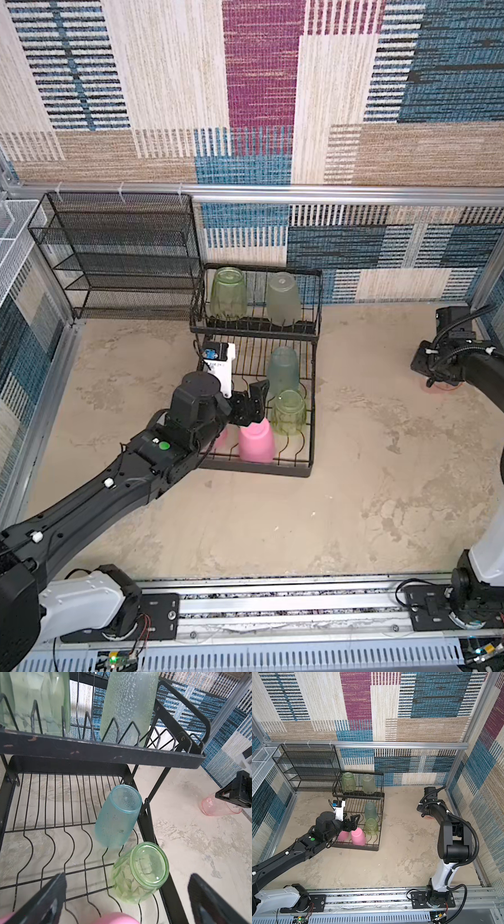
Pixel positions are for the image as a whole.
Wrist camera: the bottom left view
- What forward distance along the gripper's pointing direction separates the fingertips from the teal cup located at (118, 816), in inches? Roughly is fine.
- 6 inches.
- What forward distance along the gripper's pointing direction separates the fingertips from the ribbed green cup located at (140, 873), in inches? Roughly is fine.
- 3 inches.
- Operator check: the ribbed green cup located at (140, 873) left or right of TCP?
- Right.
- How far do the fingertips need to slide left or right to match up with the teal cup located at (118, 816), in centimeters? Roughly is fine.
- 1 centimeter left.
